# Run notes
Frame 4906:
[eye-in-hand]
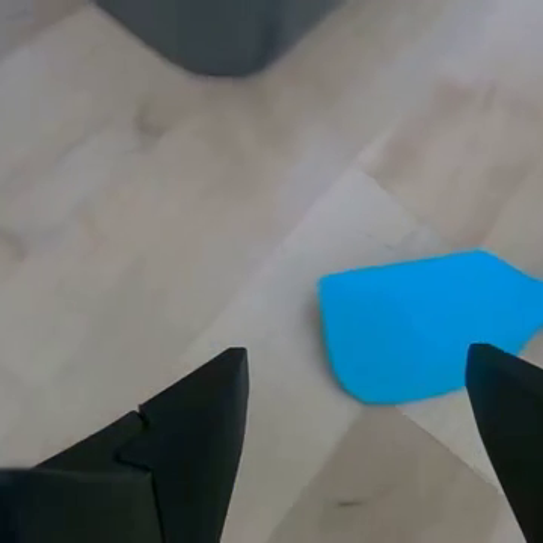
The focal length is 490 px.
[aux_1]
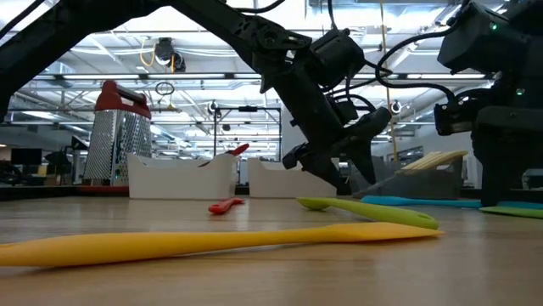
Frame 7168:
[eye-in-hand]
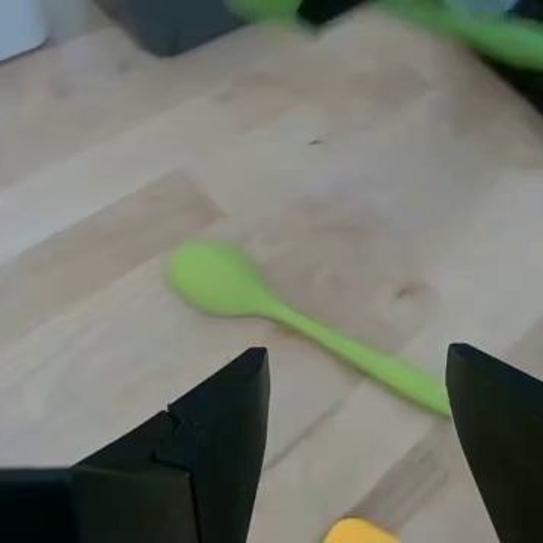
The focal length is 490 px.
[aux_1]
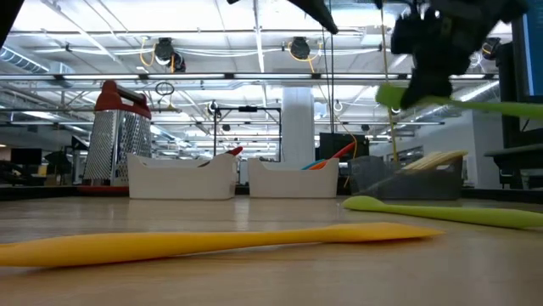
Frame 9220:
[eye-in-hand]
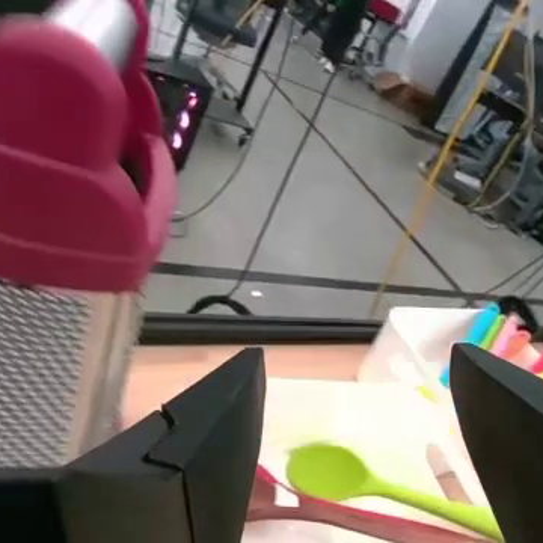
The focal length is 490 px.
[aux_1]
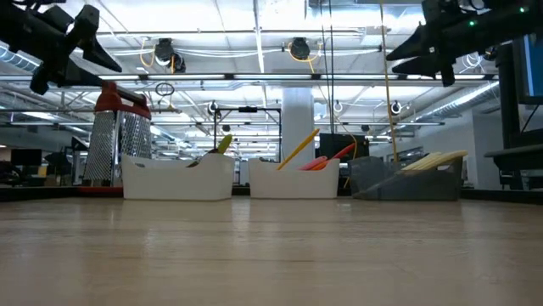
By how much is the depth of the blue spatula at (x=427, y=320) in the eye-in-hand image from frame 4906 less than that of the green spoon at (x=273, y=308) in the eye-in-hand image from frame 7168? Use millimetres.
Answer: 164 mm
